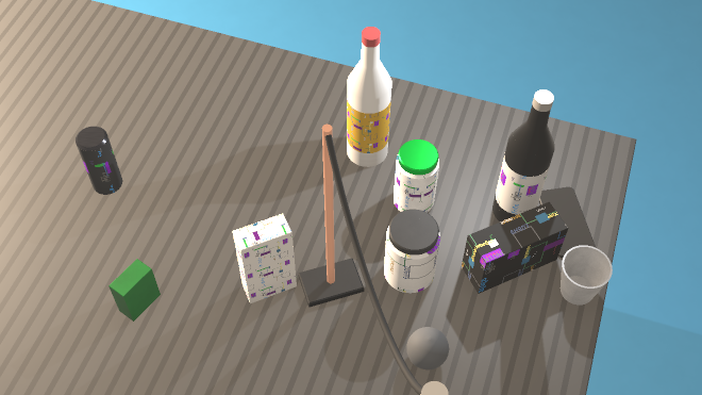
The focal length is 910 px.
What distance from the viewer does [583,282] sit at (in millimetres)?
1521

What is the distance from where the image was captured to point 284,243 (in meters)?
1.398

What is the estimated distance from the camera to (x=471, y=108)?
5.734 feet

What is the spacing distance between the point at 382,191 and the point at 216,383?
1.498 feet

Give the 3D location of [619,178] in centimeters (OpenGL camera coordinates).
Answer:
(49.3, 3.5, -165.3)

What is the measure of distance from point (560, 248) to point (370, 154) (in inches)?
14.75

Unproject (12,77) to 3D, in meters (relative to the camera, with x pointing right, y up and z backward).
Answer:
(-0.659, 0.234, -1.785)

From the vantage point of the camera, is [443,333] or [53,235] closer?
[443,333]

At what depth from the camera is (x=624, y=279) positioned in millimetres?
2340

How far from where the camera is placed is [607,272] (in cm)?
146.1

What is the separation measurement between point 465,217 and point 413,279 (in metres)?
0.193

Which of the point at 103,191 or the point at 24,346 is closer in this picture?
the point at 24,346

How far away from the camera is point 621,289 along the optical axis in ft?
7.622

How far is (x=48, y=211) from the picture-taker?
1.604m

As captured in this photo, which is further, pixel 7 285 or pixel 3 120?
pixel 3 120

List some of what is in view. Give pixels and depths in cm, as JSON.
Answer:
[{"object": "can", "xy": [99, 160], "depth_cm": 154.2}, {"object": "box", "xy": [134, 290], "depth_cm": 142.9}, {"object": "bottle", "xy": [368, 104], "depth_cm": 152.3}]

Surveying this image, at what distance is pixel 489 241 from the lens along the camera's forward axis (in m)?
1.454

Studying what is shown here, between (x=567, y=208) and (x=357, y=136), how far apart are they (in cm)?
39.3
